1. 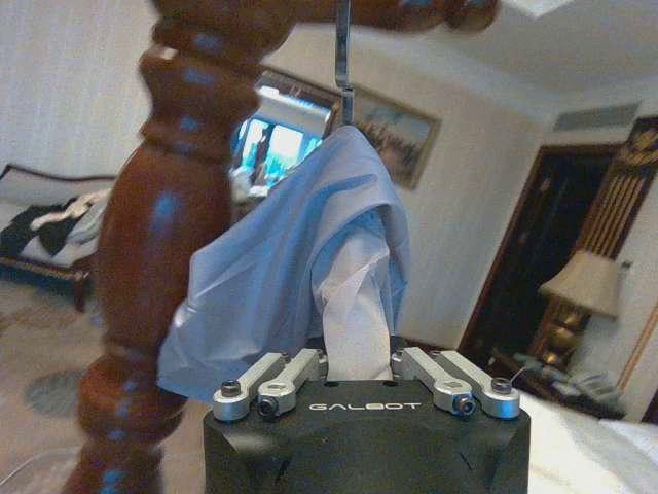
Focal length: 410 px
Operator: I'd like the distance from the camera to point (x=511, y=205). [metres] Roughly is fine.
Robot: 3.7 m
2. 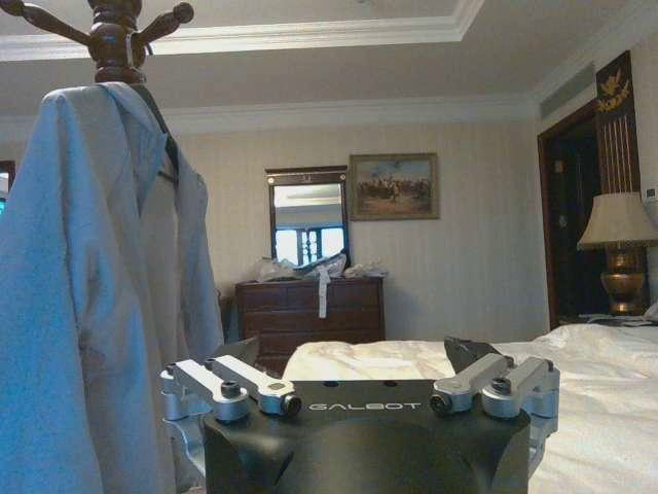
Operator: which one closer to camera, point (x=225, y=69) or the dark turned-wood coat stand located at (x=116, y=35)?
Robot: the dark turned-wood coat stand located at (x=116, y=35)
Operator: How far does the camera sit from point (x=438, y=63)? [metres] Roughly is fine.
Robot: 3.1 m
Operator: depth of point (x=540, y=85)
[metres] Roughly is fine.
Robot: 3.6 m
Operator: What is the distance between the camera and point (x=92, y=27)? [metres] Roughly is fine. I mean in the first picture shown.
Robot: 2.8 m
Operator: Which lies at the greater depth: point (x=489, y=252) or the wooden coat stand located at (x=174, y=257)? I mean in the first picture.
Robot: point (x=489, y=252)
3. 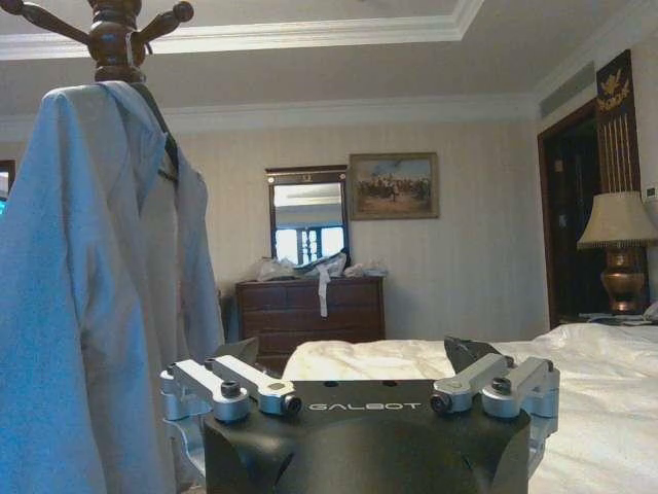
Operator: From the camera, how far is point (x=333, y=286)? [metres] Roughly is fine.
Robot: 3.2 m
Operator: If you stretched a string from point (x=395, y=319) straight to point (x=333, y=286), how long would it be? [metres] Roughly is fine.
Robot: 0.8 m
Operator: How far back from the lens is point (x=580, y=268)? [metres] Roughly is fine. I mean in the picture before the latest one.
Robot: 3.5 m
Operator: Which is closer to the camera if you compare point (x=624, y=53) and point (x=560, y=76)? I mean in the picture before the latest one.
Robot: point (x=624, y=53)
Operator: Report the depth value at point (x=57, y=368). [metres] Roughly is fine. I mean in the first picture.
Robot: 1.9 m
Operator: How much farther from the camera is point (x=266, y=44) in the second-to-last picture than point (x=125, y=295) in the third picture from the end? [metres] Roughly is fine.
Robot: 2.5 m
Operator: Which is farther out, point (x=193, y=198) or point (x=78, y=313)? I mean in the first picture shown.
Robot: point (x=78, y=313)
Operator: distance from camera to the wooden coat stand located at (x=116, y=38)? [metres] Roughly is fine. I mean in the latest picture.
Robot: 0.7 m
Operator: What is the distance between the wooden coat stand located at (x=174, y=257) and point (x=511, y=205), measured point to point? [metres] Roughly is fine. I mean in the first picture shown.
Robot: 3.9 m
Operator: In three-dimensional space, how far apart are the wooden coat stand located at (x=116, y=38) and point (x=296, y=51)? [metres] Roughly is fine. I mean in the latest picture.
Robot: 2.5 m
